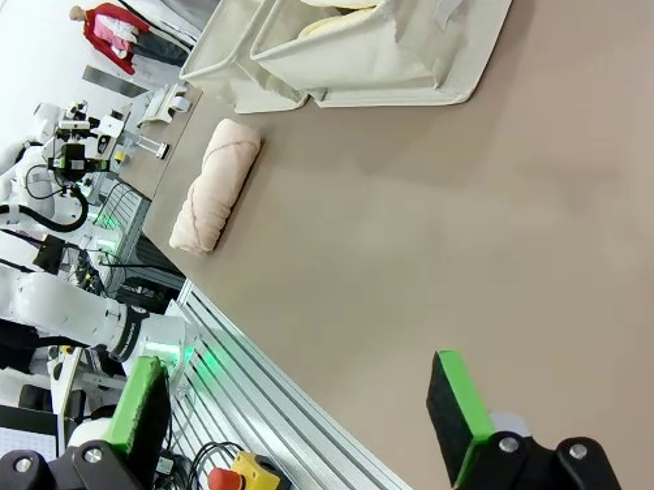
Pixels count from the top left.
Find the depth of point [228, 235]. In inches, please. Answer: 27.6in
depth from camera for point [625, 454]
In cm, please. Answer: 21.1cm
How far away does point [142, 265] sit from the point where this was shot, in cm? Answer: 203.7cm
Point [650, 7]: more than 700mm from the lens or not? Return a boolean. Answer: false
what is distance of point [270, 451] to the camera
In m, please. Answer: 0.686m
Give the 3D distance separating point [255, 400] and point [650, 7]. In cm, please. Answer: 77.3cm
